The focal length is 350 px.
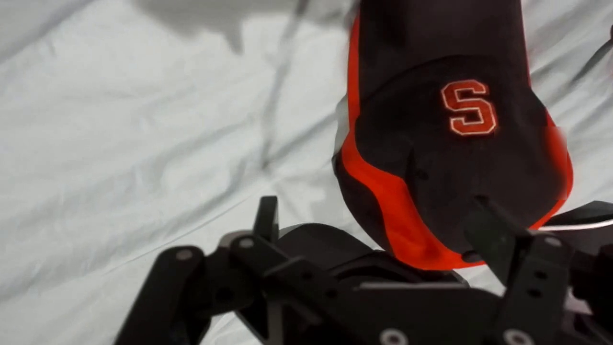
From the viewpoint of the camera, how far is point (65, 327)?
1.766ft

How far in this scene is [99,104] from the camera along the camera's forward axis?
0.328m

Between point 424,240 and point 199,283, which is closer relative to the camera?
point 199,283

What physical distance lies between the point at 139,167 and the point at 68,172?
0.078m

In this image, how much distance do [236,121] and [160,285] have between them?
10.10 inches

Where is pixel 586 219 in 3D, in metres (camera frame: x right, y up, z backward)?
(0.299, -0.049, -0.379)

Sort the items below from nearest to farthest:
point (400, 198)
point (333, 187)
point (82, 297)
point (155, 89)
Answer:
1. point (400, 198)
2. point (155, 89)
3. point (333, 187)
4. point (82, 297)

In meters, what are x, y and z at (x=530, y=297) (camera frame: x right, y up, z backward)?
(0.052, -0.029, -0.082)

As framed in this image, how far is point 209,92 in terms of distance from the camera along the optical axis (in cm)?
32.0

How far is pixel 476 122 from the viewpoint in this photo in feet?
0.768

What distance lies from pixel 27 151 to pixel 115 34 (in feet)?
0.561

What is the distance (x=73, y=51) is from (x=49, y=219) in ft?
0.721

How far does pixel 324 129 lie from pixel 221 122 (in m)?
0.098

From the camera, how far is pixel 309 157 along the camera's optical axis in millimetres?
356

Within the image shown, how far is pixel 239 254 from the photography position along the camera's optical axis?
10.9 cm

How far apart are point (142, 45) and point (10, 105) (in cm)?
15.0

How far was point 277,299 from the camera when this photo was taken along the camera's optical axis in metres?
0.093

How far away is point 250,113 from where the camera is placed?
0.331 meters

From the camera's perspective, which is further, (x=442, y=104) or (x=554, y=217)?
(x=554, y=217)

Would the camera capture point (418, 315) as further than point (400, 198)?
No

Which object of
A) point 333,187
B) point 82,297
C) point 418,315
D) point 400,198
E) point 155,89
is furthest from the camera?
point 82,297

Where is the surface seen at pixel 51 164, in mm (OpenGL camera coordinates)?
(-269, 9, -368)

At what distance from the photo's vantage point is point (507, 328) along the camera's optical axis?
0.234 ft
